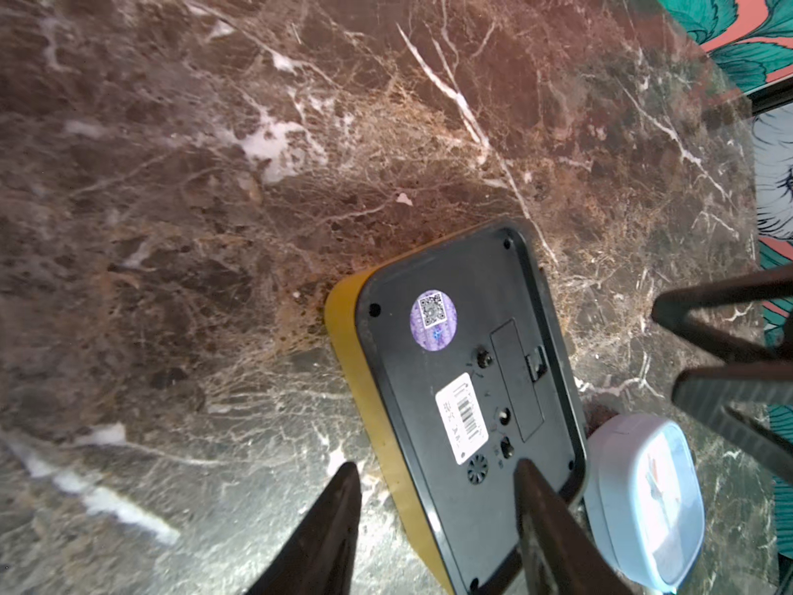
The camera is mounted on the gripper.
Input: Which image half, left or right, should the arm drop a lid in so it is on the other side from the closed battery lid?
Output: Left
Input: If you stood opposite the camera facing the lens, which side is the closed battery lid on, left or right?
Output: Left
